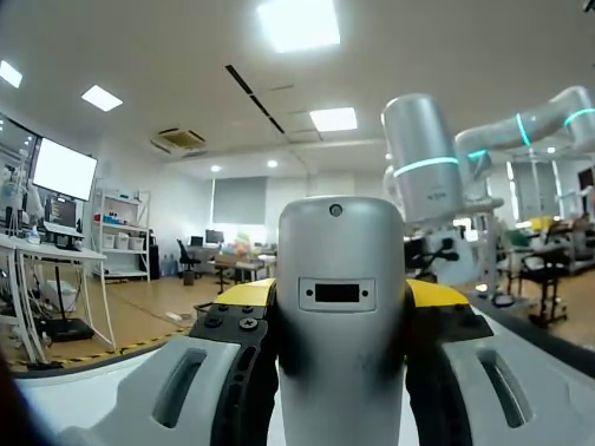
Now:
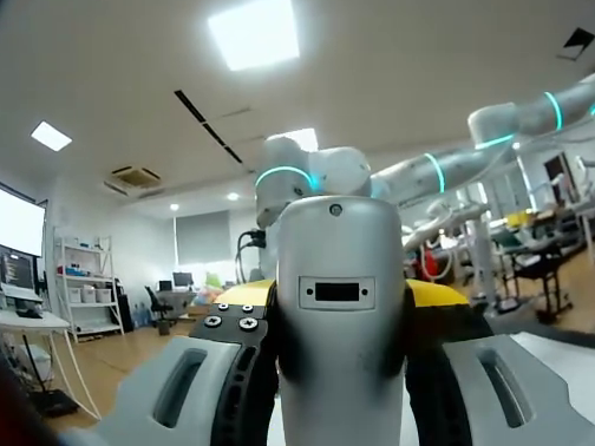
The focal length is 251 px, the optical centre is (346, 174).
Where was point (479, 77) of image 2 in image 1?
[514, 76]
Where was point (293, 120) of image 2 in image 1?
[333, 99]
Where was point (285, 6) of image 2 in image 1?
out of view
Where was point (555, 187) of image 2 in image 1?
[583, 198]
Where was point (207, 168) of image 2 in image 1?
[250, 135]
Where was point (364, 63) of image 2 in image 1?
[400, 53]
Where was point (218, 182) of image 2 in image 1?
[260, 149]
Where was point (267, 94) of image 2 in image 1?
[310, 74]
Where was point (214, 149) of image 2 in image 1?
[259, 118]
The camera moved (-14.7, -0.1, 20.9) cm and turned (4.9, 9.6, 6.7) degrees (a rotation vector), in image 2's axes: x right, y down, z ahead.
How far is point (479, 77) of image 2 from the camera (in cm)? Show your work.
In image 1: (514, 76)
Lens distortion: too large to triangulate
Estimated depth ≈ 257.5 cm
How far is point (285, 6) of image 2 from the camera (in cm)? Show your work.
In image 1: out of view, so can't triangulate
Estimated depth ≈ 136.0 cm
